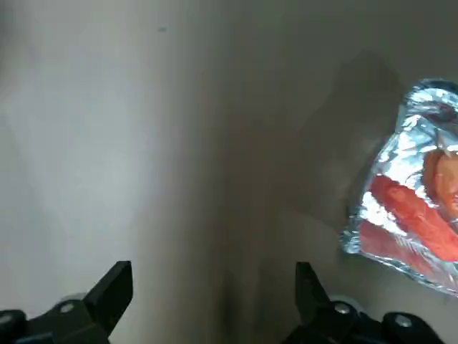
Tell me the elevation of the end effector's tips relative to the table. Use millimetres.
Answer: 129
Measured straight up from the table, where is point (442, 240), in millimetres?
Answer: 16
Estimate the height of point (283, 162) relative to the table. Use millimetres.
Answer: 0
